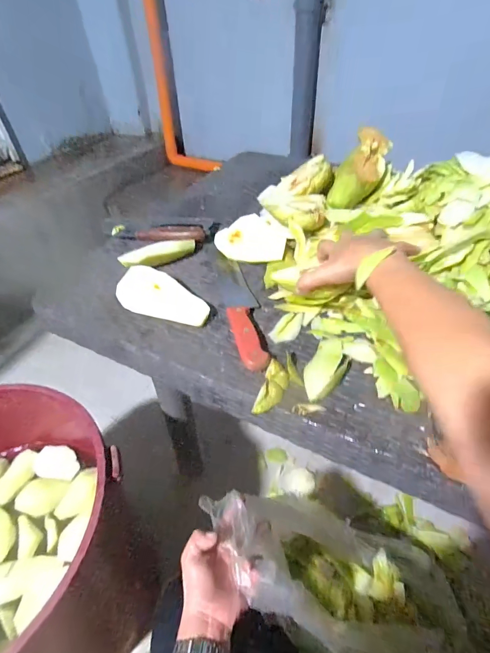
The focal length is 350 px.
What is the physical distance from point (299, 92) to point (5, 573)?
1.728 metres

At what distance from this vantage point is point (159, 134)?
1.901 m

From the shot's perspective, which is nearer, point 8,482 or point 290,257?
point 290,257

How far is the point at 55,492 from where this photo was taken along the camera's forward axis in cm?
66.6

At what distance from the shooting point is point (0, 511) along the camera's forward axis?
2.117 ft

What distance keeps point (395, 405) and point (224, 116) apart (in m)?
1.802

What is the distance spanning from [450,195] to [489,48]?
37.80 inches

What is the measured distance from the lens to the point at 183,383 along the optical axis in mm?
436

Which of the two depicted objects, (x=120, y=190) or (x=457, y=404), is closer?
(x=457, y=404)

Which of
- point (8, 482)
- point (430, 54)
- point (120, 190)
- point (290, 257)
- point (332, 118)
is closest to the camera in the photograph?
point (290, 257)

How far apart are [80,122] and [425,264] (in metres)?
1.952

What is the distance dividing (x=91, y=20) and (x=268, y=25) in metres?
0.808

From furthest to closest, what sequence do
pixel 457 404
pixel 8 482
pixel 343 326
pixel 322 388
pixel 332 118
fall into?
pixel 332 118, pixel 8 482, pixel 343 326, pixel 322 388, pixel 457 404

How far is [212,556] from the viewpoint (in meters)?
0.421

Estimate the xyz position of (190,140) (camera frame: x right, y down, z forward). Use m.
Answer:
(-0.283, -0.964, 1.792)

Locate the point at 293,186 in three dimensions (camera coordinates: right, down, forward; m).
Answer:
(0.090, -0.258, 0.634)

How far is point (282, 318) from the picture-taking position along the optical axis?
0.475m

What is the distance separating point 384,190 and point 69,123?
180.0 centimetres

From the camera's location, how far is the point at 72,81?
1.680m

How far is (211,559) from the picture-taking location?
1.374ft

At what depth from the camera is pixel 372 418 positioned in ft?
1.212

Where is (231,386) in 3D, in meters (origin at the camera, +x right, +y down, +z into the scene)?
(-0.016, 0.071, 0.409)

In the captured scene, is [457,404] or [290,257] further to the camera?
[290,257]
